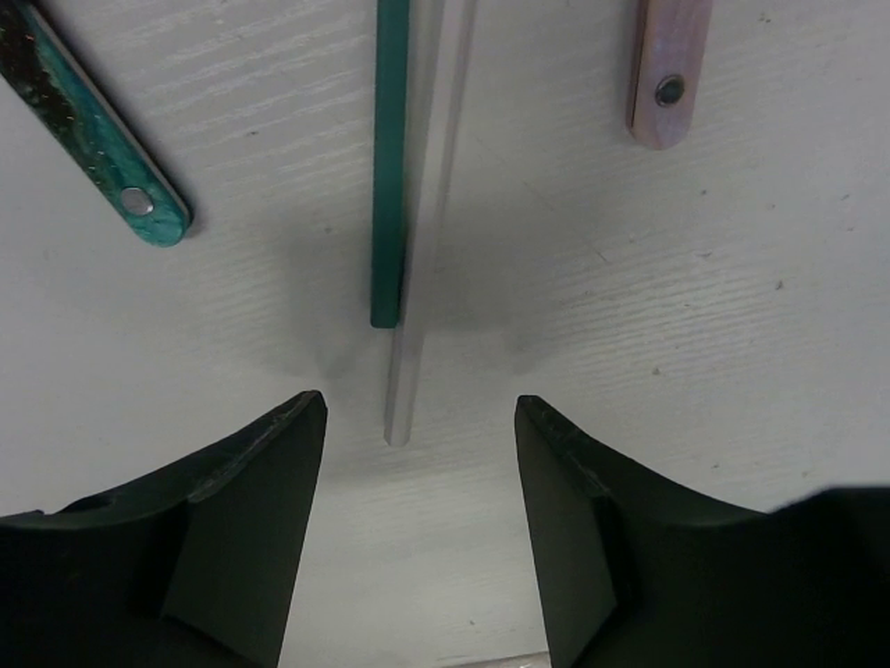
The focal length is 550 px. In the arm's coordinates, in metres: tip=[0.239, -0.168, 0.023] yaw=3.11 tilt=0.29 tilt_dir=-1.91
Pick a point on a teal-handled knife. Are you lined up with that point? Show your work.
Teal-handled knife: at (38, 66)
Going straight down, the gripper lands at: (417, 387)
Error right in the picture ≈ -0.067 m
Error up in the picture ≈ 0.085 m
Picture right, in the arm's axes = (cos(yaw), sin(yaw)) = (cos(3.11), sin(3.11)) = (-1.000, 0.032)
Picture up, in the arm's axes = (-sin(yaw), cos(yaw)) = (-0.032, -1.000)
Move = error right × picture right + error up × picture up = -0.067 × (-1.000, 0.032) + 0.085 × (-0.032, -1.000) = (0.064, -0.087) m
Goal = tip + move = (0.239, -0.168) + (0.064, -0.087) = (0.303, -0.255) m
Distance to move = √(0.064² + (-0.087)²) = 0.108 m
Lined up (within 0.02 m)? 0.108 ≥ 0.02, so no
